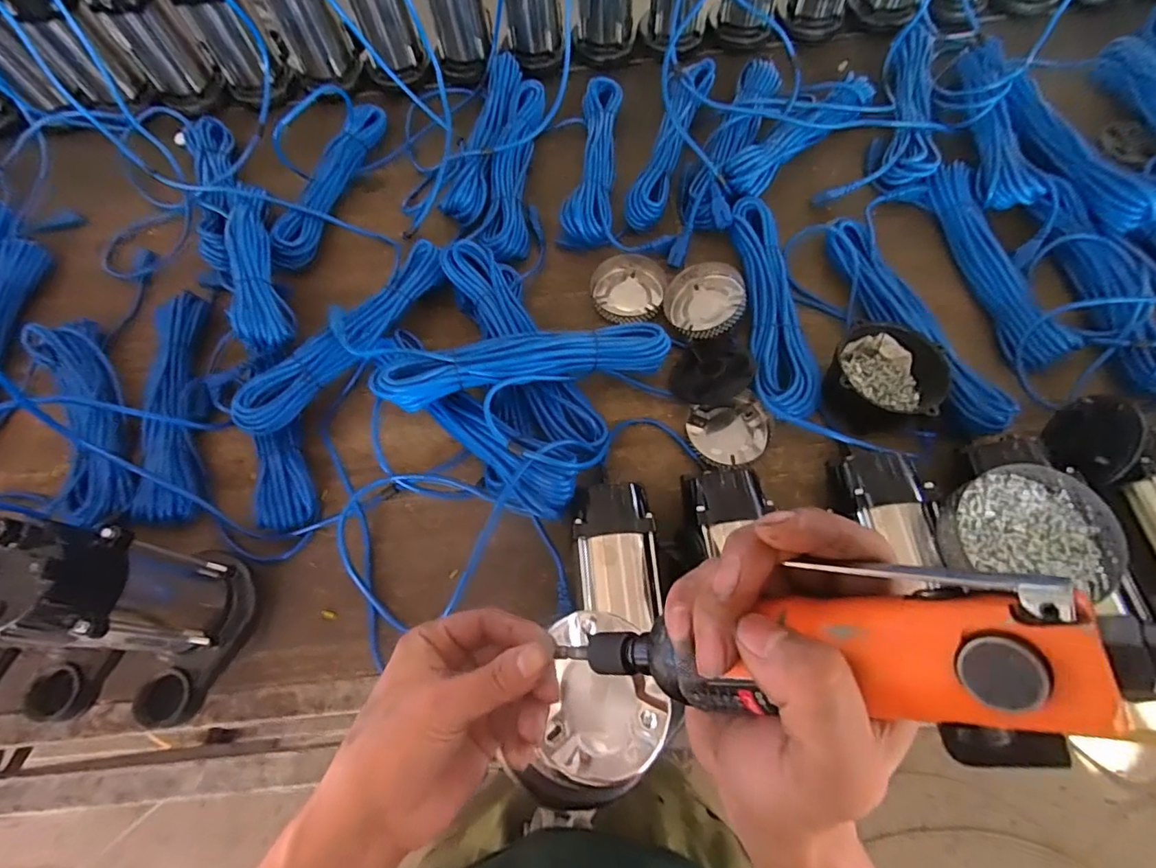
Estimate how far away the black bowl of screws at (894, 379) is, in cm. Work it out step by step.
Endpoints: (822, 379), (950, 379)
Physical span ≈ 15.6 cm
Span in the image = 950 - 822 = 128 px
Focal length ≈ 540 px
Distance from the camera = focal length × physical span / span in the image = 540 × 15.6 / 128 = 65.8 cm
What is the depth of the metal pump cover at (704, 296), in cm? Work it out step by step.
Endpoints: (663, 300), (746, 300)
Physical span ≈ 11.4 cm
Span in the image = 746 - 663 = 83 px
Distance from the camera = focal length × physical span / span in the image = 540 × 11.4 / 83 = 74.2 cm
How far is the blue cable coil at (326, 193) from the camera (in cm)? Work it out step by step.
Endpoints: (371, 104), (278, 268)
Physical span ≈ 30.7 cm
Span in the image = √((371 - 278)² + (268 - 104)²) = 189 px
Distance from the camera = focal length × physical span / span in the image = 540 × 30.7 / 189 = 87.7 cm
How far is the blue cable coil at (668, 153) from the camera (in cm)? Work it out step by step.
Endpoints: (700, 60), (634, 232)
Physical span ≈ 28.7 cm
Span in the image = √((700 - 634)² + (232 - 60)²) = 184 px
Distance from the camera = focal length × physical span / span in the image = 540 × 28.7 / 184 = 84.2 cm
